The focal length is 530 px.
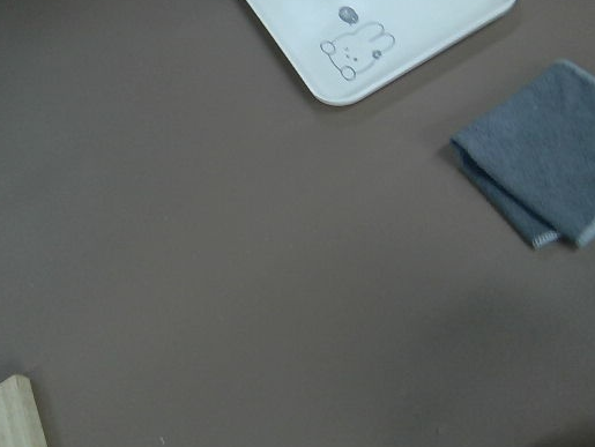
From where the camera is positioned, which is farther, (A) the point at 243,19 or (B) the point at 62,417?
(A) the point at 243,19

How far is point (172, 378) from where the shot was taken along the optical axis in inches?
16.99

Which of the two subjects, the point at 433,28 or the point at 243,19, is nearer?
the point at 433,28

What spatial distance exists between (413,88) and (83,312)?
0.36m

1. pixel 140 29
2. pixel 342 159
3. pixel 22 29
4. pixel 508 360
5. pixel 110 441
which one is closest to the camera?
pixel 508 360

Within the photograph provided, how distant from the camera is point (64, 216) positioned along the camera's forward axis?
52.9 cm

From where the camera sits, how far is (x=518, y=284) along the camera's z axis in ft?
1.30

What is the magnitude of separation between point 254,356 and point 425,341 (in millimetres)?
131

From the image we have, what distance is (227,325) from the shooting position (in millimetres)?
439

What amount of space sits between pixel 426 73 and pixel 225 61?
21.1 centimetres

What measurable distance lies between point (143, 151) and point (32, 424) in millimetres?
265

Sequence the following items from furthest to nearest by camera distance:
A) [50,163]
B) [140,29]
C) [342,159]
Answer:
[140,29], [50,163], [342,159]

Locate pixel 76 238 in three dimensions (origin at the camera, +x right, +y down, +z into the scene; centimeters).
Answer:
(-21.4, 1.5, 51.4)

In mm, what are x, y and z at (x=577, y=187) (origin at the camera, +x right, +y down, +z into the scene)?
(208, -27, 402)

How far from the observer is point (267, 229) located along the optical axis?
467 millimetres

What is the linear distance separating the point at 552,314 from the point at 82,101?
512 millimetres

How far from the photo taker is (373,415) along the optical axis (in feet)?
1.26

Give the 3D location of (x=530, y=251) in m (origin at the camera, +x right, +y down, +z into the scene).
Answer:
(0.174, 0.021, 0.405)

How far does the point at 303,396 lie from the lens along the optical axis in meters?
0.40

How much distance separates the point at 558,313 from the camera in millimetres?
383

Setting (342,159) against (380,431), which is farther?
(342,159)

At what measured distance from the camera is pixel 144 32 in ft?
2.02

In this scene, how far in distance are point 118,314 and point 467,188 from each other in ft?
1.03
